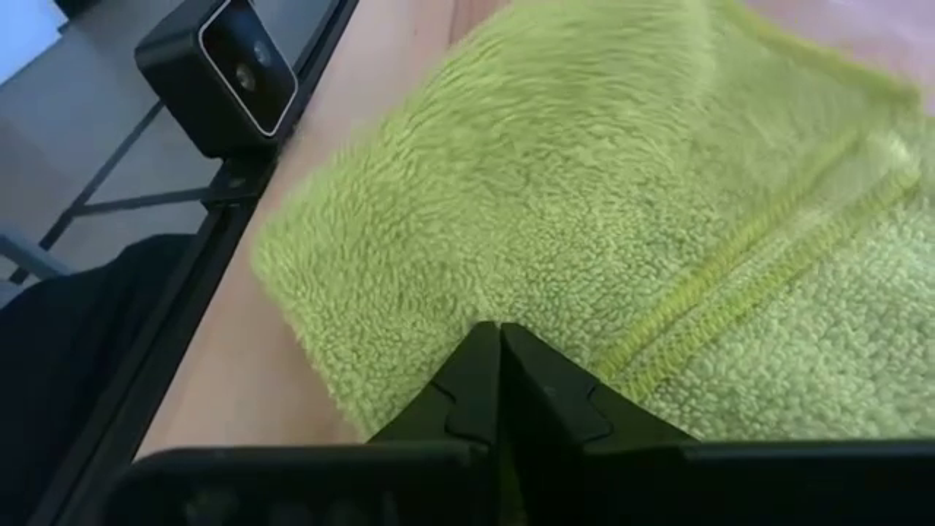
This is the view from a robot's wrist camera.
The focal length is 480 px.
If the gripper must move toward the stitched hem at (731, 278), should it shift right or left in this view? right
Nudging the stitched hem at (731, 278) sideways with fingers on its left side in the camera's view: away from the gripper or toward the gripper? away from the gripper
